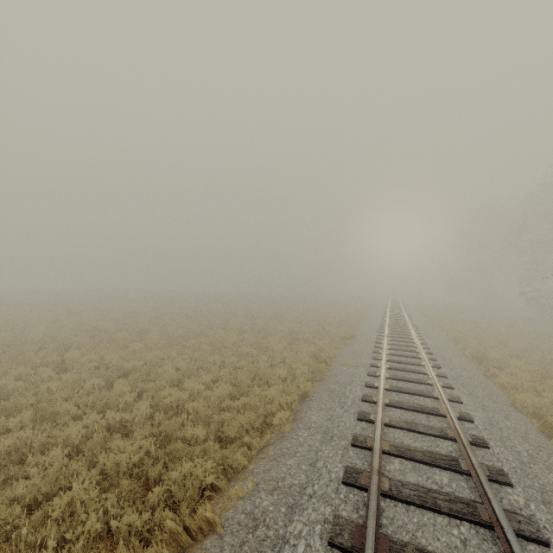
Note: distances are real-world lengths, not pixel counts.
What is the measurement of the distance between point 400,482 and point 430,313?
107ft

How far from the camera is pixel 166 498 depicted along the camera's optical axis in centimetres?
441

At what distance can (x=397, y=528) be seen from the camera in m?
3.57

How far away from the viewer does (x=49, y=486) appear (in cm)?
449

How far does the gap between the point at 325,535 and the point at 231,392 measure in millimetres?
5286

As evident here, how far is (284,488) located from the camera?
14.4ft

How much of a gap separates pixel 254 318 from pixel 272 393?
1550cm

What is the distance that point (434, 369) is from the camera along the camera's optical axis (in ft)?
33.8

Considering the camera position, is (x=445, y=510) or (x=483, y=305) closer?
(x=445, y=510)

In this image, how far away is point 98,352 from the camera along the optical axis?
11.4 meters

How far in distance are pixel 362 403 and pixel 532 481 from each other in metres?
3.27

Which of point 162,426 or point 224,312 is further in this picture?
point 224,312

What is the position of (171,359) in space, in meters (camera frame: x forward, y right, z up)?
(11.43, -4.34, -3.41)

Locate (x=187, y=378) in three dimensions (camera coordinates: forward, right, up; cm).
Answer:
(945, -305, -347)

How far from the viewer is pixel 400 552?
320 cm

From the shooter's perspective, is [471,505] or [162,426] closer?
[471,505]

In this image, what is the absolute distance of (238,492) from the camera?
168 inches

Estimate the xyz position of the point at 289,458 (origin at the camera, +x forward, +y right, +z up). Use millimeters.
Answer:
(5117, 248, -3366)

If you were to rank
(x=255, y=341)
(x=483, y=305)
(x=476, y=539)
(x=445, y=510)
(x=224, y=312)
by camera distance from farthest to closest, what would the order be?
(x=483, y=305), (x=224, y=312), (x=255, y=341), (x=445, y=510), (x=476, y=539)

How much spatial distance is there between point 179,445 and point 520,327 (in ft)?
97.7

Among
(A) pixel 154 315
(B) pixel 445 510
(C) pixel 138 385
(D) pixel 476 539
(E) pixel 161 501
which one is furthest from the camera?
(A) pixel 154 315

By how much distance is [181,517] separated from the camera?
13.7 ft
